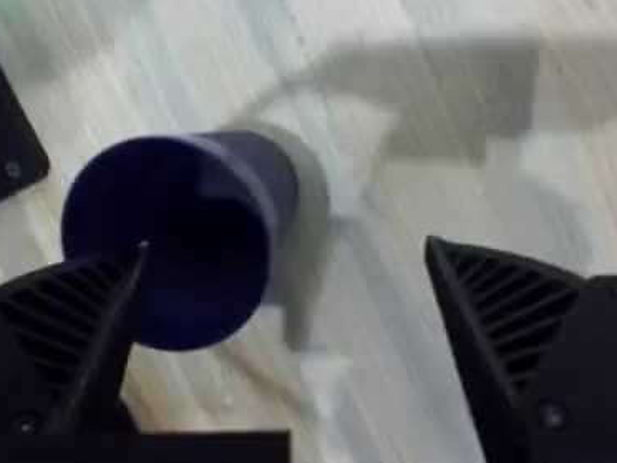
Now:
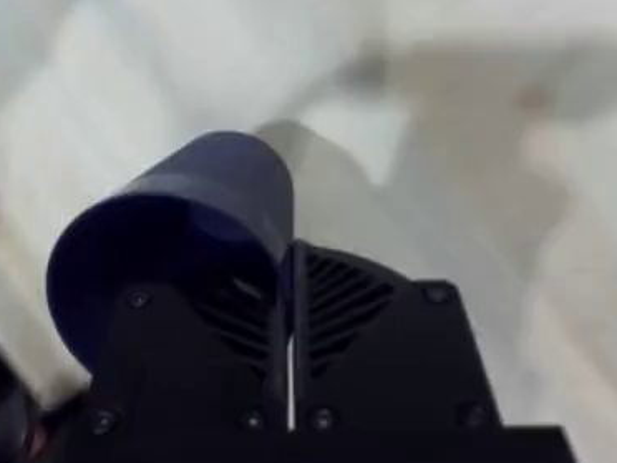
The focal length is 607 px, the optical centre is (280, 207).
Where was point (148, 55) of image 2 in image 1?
[277, 45]
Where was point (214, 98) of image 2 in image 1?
[346, 115]
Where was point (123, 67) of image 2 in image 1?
[242, 52]
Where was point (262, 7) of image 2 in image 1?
[438, 20]
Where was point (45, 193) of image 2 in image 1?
hidden
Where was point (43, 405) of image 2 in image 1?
hidden
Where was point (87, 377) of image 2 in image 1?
hidden
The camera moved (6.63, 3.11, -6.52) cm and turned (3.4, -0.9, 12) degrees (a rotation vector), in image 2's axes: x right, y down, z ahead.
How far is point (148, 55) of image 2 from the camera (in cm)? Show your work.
Same point in image 1: (277, 45)
Lens distortion: small
Without the rotation = (277, 45) rotated by (-3.4, 0.9, -12) degrees = (257, 86)
Parallax in x = 257 - 148 = 109 px
Pixels from centre = 257 - 280 = -23 px
Depth = (focal length * move right - pixels from centre * move ahead) / parallax = (607 * 6.63 - (-23) * (-6.52)) / 109 = (4024.41 - 149.96) / 109 = 3874.45 / 109 = 35.5 cm
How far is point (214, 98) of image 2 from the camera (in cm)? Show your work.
Same point in image 1: (346, 115)
Lens distortion: small
Without the rotation = (346, 115) rotated by (-3.4, 0.9, -12) degrees = (338, 139)
Parallax in x = 338 - 214 = 124 px
Pixels from centre = 338 - 280 = 58 px
Depth = (focal length * move right - pixels from centre * move ahead) / parallax = (607 * 6.63 - 58 * (-6.52)) / 124 = (4024.41 - (-378.16)) / 124 = 4402.57 / 124 = 35.5 cm
